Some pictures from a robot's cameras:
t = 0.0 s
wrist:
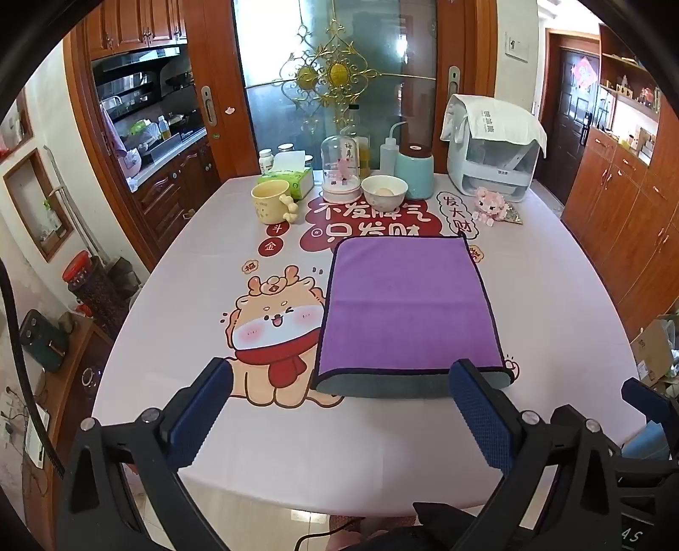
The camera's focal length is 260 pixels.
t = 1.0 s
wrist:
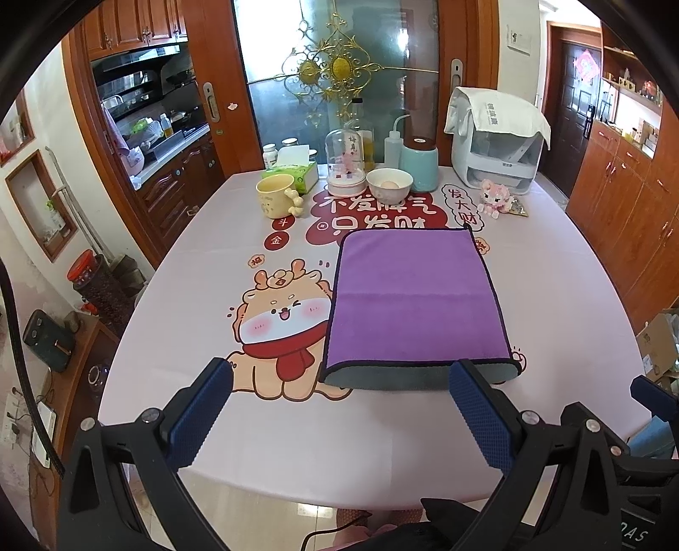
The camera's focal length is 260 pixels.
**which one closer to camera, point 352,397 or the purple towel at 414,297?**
point 352,397

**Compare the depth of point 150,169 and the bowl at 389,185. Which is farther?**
point 150,169

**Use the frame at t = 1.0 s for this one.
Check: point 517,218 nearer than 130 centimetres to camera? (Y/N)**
Y

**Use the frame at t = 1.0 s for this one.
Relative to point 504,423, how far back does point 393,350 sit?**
about 30.1 centimetres

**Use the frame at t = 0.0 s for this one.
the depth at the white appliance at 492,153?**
about 55.0 centimetres

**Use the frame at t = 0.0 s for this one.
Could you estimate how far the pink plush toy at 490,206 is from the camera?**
about 53.8 centimetres

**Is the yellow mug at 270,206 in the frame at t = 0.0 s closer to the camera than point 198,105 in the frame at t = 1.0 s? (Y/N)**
Y

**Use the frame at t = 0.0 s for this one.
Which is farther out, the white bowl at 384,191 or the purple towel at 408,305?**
the white bowl

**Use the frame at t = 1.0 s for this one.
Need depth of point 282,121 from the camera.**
about 72.8 centimetres

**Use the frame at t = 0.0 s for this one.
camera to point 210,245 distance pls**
about 57.8 centimetres

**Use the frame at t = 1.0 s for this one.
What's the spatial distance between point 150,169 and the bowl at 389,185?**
about 140.2 centimetres

